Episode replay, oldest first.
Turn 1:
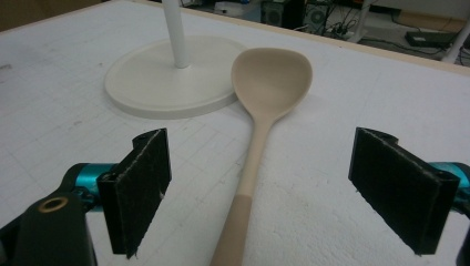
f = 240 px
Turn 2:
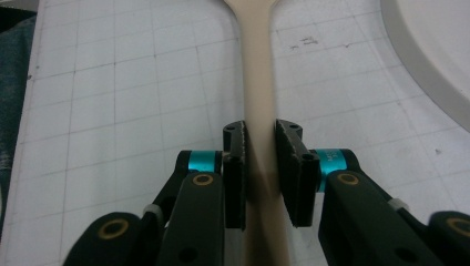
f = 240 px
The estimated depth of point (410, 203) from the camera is 10.1 centimetres.
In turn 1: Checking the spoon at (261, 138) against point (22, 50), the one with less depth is the spoon at (261, 138).
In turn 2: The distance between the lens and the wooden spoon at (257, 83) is 10.9 centimetres.
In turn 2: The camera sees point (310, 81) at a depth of 12.6 centimetres.
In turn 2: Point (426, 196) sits 10.1 centimetres from the camera.
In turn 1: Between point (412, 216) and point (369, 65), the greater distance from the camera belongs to point (369, 65).
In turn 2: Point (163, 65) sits 13.5 centimetres from the camera.
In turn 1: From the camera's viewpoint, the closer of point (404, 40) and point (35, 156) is point (35, 156).
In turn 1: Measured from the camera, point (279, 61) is 25.8 centimetres away.
